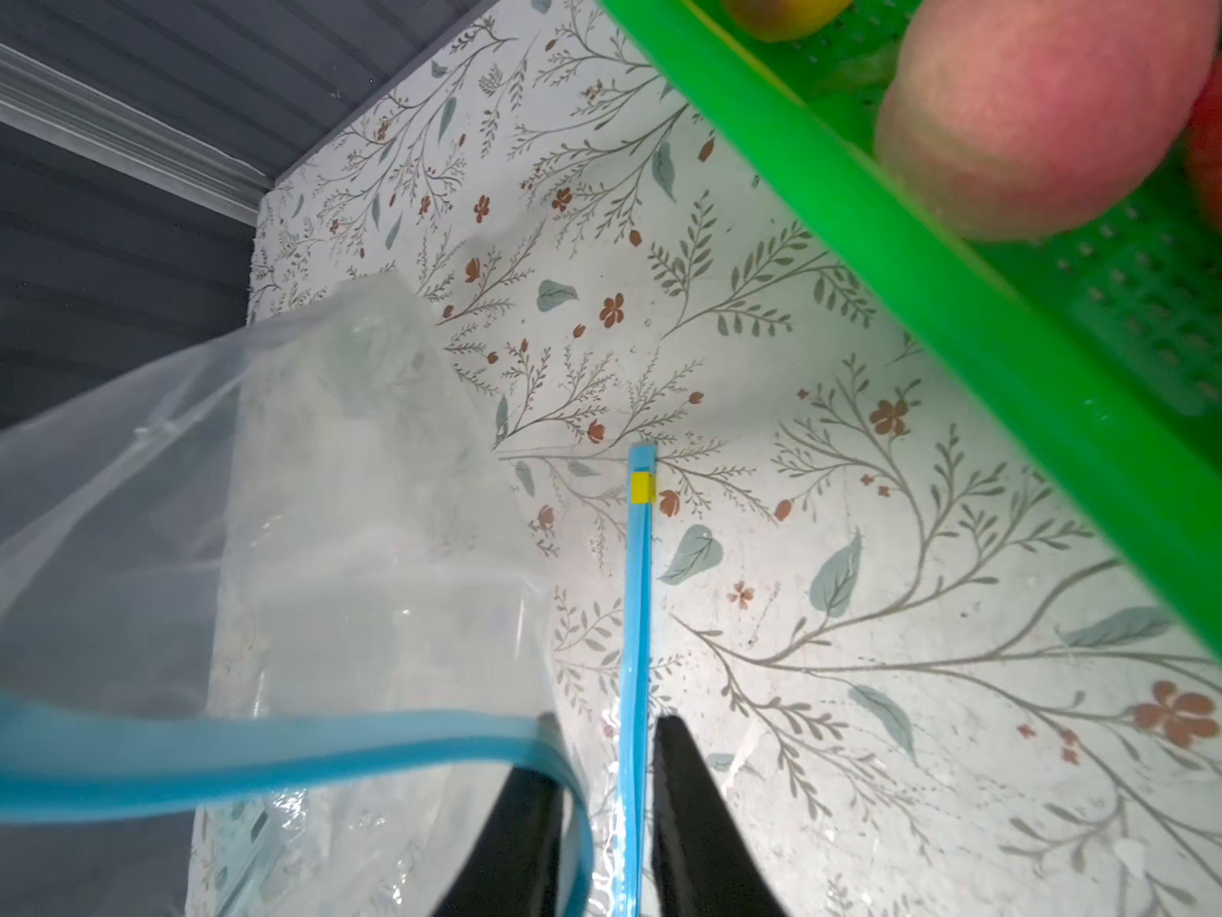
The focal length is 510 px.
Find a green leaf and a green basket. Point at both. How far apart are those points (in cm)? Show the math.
Green leaf: pixel (700, 552), depth: about 22.8 cm
Green basket: pixel (1128, 341), depth: about 15.2 cm
Difference in the image plane: about 13.5 cm
Depth difference = 22.8 - 15.2 = 7.6 cm
Straight-line distance = sqrt(difference in the image plane^2 + depth difference^2) = sqrt(13.5^2 + 7.6^2) = 15.5 cm
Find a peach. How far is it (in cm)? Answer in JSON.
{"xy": [1036, 106], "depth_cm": 12.0}
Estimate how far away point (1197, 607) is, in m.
0.078
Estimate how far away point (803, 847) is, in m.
0.191
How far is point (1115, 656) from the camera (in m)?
0.149
